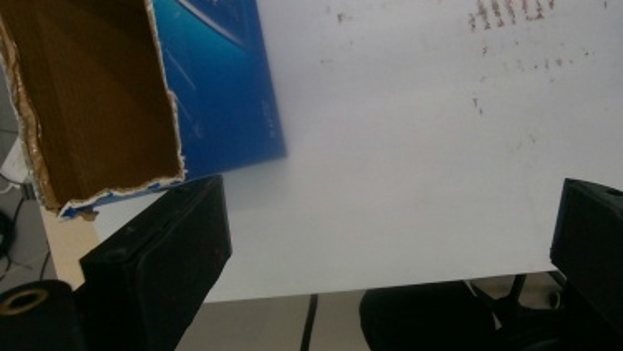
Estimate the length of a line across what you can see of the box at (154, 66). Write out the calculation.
Physical size ≈ 17.9 cm
Edge pixels: (12, 96), (263, 45)
Apparent size = √((263 − 12)² + (96 − 45)²) = 256 px
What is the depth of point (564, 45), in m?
0.307
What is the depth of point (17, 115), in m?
0.208
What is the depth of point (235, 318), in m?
1.153
